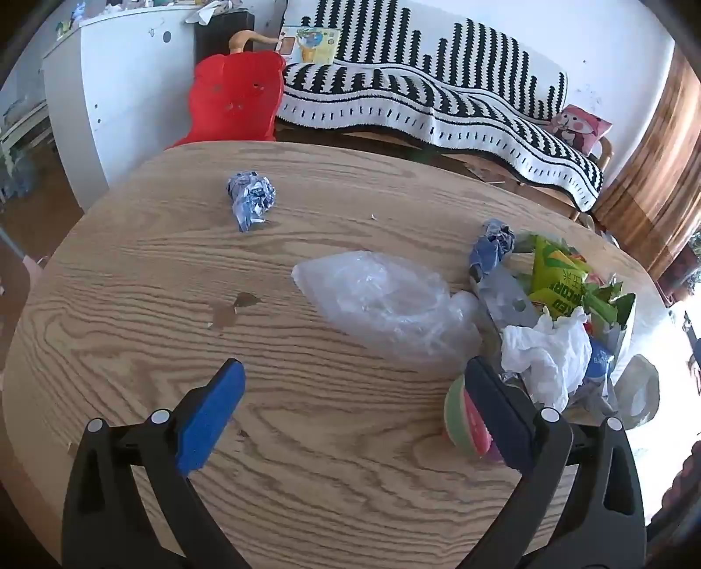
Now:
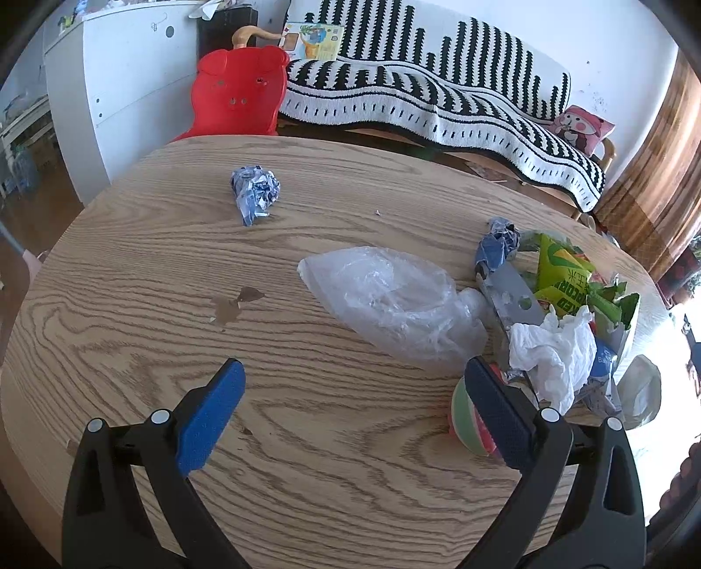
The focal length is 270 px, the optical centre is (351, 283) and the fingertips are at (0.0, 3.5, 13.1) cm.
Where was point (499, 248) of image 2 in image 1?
[493, 251]
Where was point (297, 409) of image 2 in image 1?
[292, 411]
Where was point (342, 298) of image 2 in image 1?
[335, 302]
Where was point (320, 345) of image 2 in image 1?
[315, 349]
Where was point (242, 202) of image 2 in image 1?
[237, 209]
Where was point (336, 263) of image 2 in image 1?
[330, 268]
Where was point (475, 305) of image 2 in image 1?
[468, 308]
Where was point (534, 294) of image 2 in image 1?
[528, 296]
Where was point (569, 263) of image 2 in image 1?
[564, 264]
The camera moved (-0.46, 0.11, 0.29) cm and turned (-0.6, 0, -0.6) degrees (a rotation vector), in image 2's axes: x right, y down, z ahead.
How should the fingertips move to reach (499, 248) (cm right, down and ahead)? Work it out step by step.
Same point in image 1: (493, 251)
Lens distortion: too large to triangulate
Estimated depth ~ 19.5 cm
Right of the camera ~ 12.1 cm
Down from the camera ~ -2.9 cm
Offset = (right, down, depth) - fingertips = (12.1, -2.9, 19.5) - (0.0, 3.5, 13.1) = (12.1, -6.4, 6.4) cm
Would closing now pinch that exact spot? no
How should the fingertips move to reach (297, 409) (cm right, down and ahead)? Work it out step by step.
Same point in image 1: (292, 411)
Lens distortion: too large to triangulate
Estimated depth ~ 14.4 cm
Right of the camera ~ -3.2 cm
Down from the camera ~ 7.4 cm
Offset = (right, down, depth) - fingertips = (-3.2, 7.4, 14.4) - (0.0, 3.5, 13.1) = (-3.2, 3.9, 1.3) cm
Would closing now pinch that exact spot? no
